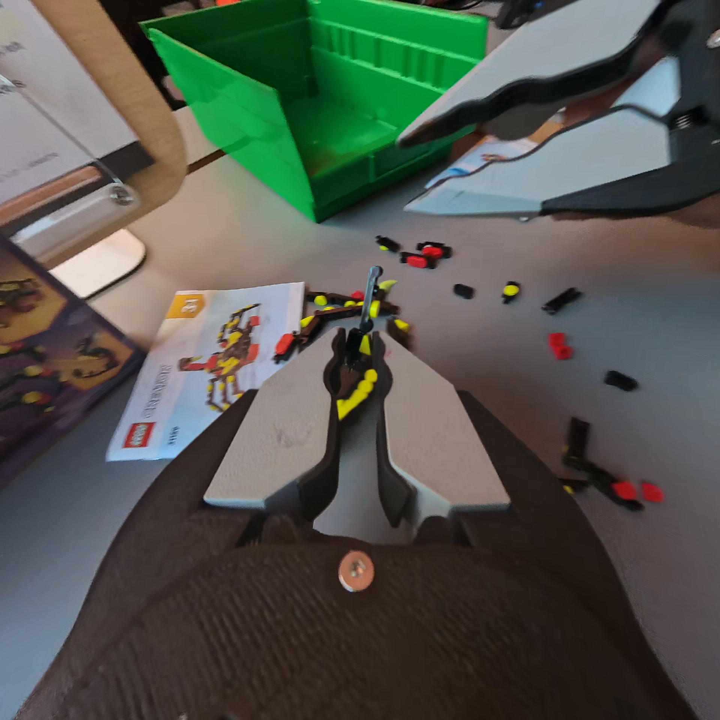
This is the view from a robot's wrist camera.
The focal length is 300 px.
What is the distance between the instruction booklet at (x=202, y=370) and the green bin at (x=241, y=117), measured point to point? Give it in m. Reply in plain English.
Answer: Around 0.229 metres.
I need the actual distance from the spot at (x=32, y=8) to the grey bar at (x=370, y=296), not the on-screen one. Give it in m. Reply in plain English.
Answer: ~0.257 metres
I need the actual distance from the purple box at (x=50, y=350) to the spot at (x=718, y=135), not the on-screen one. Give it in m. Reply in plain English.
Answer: The distance is about 0.300 metres.
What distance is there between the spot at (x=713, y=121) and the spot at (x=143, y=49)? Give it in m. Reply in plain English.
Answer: My estimate is 2.026 metres.
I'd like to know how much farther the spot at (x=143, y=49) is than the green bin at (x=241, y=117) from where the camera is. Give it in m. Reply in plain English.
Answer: By about 1.032 metres.
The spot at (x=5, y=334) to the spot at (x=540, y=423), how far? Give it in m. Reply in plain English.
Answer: About 0.275 metres.
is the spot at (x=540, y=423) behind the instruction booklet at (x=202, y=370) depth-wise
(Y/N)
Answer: N.
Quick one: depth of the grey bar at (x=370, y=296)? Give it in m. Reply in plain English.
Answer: I'd estimate 0.132 metres.
